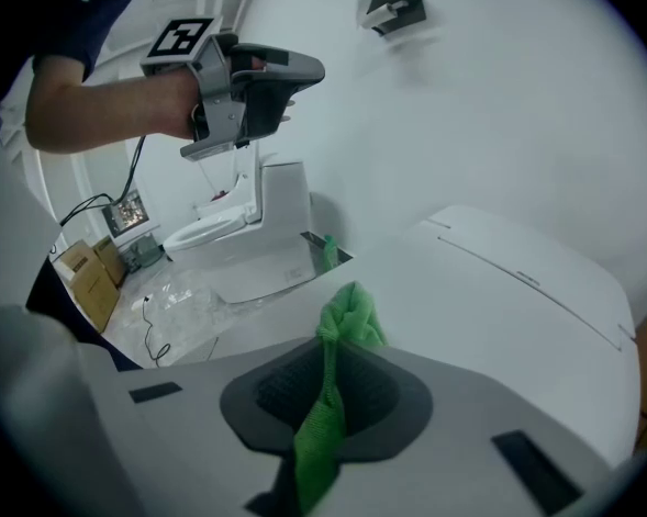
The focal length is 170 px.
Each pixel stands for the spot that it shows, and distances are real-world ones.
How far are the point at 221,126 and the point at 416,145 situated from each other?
51.8 cm

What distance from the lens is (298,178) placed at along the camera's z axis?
2.140 feet

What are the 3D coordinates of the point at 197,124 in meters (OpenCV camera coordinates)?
(-0.128, -0.132, 0.115)

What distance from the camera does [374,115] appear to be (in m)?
0.47

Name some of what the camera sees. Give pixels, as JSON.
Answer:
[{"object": "green cloth", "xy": [350, 316]}]

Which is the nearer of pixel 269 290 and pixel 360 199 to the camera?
pixel 360 199

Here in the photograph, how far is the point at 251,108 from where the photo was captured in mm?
149

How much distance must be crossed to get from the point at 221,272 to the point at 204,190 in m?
1.91

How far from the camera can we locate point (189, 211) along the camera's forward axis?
193.6 centimetres

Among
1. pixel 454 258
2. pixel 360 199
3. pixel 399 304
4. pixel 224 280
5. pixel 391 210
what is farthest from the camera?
pixel 224 280

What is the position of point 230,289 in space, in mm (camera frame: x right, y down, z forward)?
(-501, 166, 828)

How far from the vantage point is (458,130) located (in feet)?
0.92

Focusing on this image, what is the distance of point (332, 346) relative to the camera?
104 millimetres

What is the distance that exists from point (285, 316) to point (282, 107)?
0.25 meters

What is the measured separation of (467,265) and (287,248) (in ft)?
2.55

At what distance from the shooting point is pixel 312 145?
2.762 ft

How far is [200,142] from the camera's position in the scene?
119 mm

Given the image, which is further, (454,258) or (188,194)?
(188,194)
